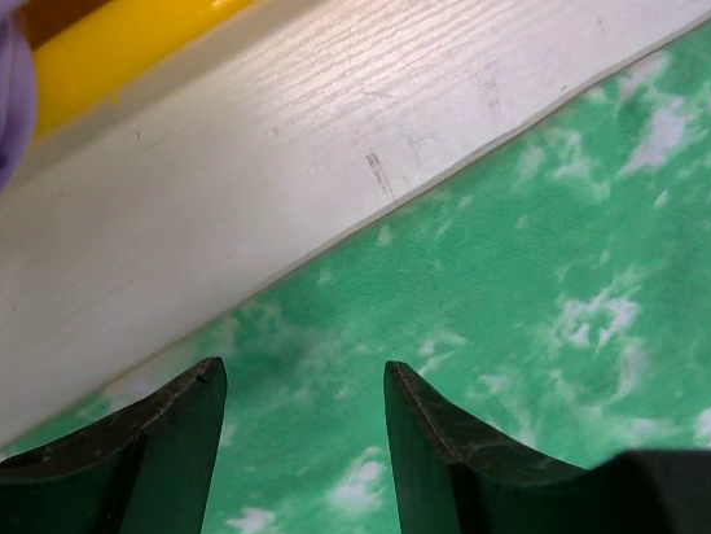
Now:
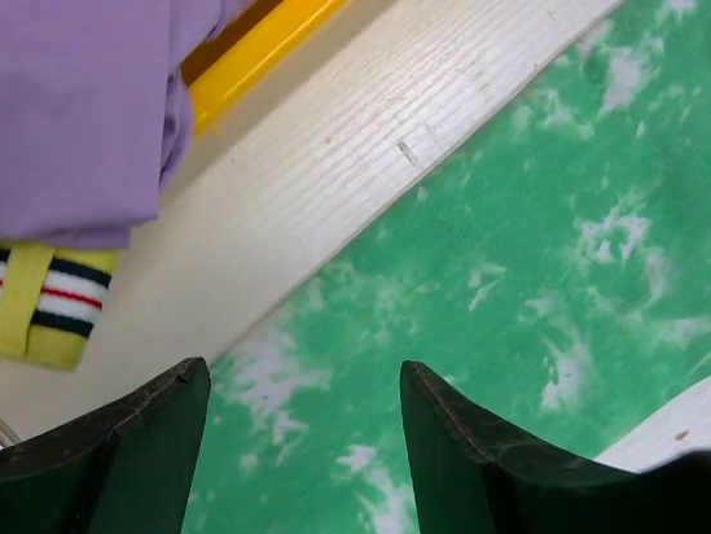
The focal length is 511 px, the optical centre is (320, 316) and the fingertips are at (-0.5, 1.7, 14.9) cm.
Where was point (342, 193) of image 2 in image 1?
[282, 208]
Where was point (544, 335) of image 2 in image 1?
[491, 415]
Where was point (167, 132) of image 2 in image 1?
out of view
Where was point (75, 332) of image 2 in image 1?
out of view
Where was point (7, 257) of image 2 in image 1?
out of view
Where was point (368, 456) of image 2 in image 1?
[264, 521]
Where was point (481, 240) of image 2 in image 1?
[445, 304]
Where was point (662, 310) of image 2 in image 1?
[624, 407]
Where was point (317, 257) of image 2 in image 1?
[236, 288]
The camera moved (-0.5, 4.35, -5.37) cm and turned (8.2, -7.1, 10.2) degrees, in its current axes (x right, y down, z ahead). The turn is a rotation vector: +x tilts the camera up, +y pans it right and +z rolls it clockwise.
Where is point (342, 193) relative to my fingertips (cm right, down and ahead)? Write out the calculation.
In image 1: (282, 208)
Lens distortion: small
Without the rotation = (282, 208) rotated by (-8.2, 7.1, -10.2) degrees = (334, 285)
Parallax in y = 285 − 193 = 92 px
Pixels from centre = 285 − 316 = -31 px
Depth = (focal length × move down − pixels from centre × move ahead) / parallax = (511 × 4.35 − (-31) × (-5.37)) / 92 = (2222.85 − 166.47) / 92 = 2056.38 / 92 = 22.4 cm
Right of the camera = (x − centre x) × depth / focal length = (342 − 320) × 22.4 / 511 = 1.0 cm
Down from the camera = (y − centre y) × depth / focal length = (193 − 316) × 22.4 / 511 = -5.4 cm
From the fingertips = (right, down, depth) − fingertips = (1.0, -5.4, 22.4) − (-0.5, 1.7, 14.9) = (1.5, -7.1, 7.5) cm
Is that point where the fingertips would close? no
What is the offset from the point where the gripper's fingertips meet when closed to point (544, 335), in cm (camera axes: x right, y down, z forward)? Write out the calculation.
In image 1: (491, 415)
Lens distortion: small
Without the rotation = (491, 415) rotated by (-8.2, 7.1, -10.2) degrees = (596, 460)
Parallax in y = 460 − 335 = 125 px
Pixels from centre = 460 − 316 = 144 px
Depth = (focal length × move down − pixels from centre × move ahead) / parallax = (511 × 4.35 − 144 × (-5.37)) / 125 = (2222.85 − (-773.28)) / 125 = 2996.13 / 125 = 24.0 cm
Right of the camera = (x − centre x) × depth / focal length = (544 − 320) × 24.0 / 511 = 10.5 cm
Down from the camera = (y − centre y) × depth / focal length = (335 − 316) × 24.0 / 511 = 0.9 cm
From the fingertips = (right, down, depth) − fingertips = (10.5, 0.9, 24.0) − (-0.5, 1.7, 14.9) = (11.0, -0.8, 9.1) cm
Is that point where the fingertips would close? no
